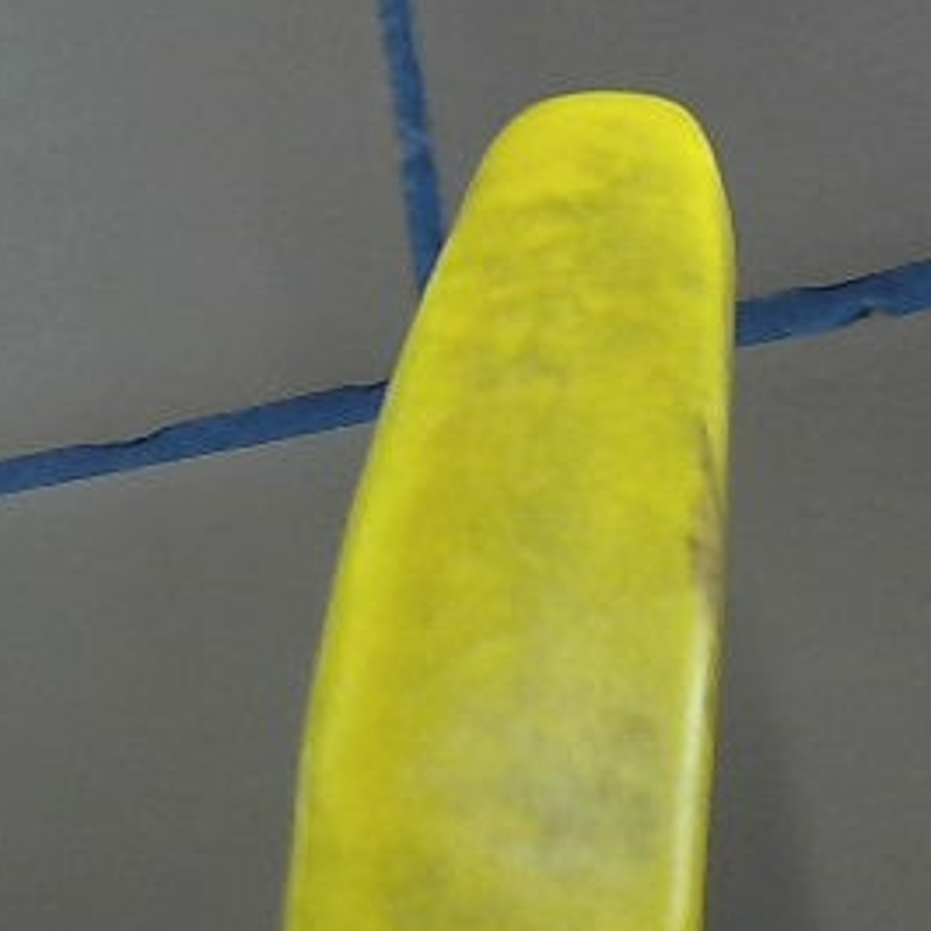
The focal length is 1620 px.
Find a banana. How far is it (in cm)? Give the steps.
Location: (505, 754)
Opposite edges: (326, 633), (714, 658)
Size in pixels = √((714 - 326)² + (658 - 633)²) = 389 px
Physical size ≈ 3.3 cm
Depth = focal length · physical size / size in pixels = 1620 · 3.3 / 389 = 13.7 cm
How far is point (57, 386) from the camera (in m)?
0.454
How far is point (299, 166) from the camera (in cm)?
41.8
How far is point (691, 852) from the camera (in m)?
0.126
